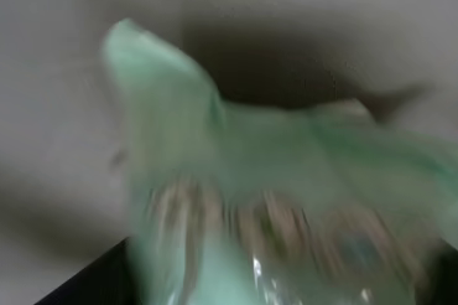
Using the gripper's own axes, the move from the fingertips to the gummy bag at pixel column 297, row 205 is 0.2 inches right, 0.6 inches up and 0.1 inches forward.
